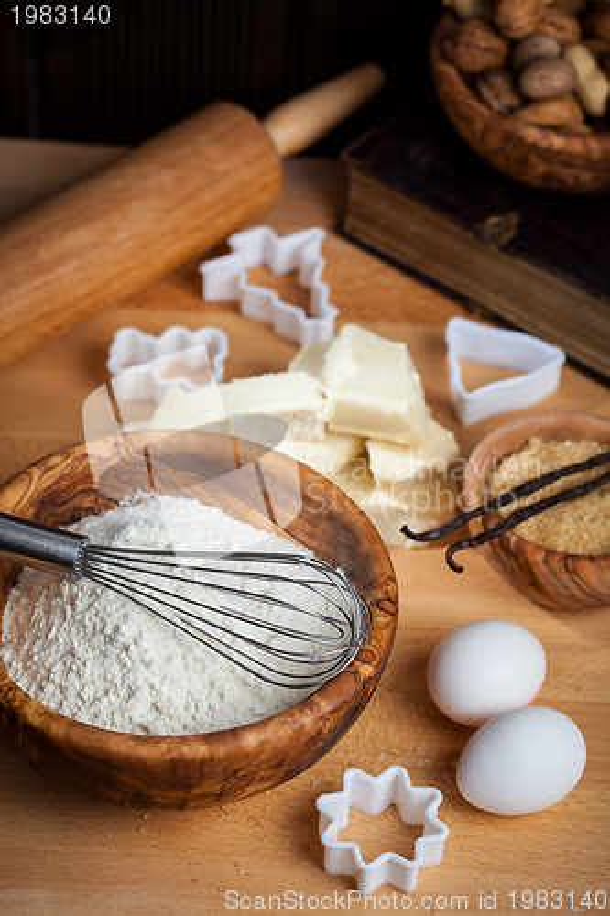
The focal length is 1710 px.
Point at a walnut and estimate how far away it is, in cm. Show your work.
Position in the image: (475, 46)
Opposite edges: (444, 43), (508, 50)
Size in the image = sqrt((508 - 444)**2 + (50 - 43)**2) = 64 px
True size ~ 3.5 cm
Depth = focal length * true size / size in the image = 1710 * 3.5 / 64 = 93.5 cm
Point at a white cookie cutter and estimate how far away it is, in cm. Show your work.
Position in the image: (279, 264)
Opposite edges: (224, 255), (336, 316)
Size in the image = sqrt((336 - 224)**2 + (316 - 255)**2) = 128 px
True size ~ 7.1 cm
Depth = focal length * true size / size in the image = 1710 * 7.1 / 128 = 94.9 cm
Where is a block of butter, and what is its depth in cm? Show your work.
Position in the image: (248, 400)
Opposite edges: (156, 409), (323, 402)
Size in the image = sqrt((323 - 156)**2 + (409 - 402)**2) = 167 px
True size ~ 8.3 cm
Depth = focal length * true size / size in the image = 1710 * 8.3 / 167 = 85.0 cm
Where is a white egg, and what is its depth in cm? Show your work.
Position in the image: (522, 761)
Opposite edges: (458, 788), (581, 735)
Size in the image = sqrt((581 - 458)**2 + (788 - 735)**2) = 134 px
True size ~ 5.6 cm
Depth = focal length * true size / size in the image = 1710 * 5.6 / 134 = 71.5 cm
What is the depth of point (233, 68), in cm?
107.8
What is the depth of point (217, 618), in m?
0.728
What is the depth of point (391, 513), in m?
0.849
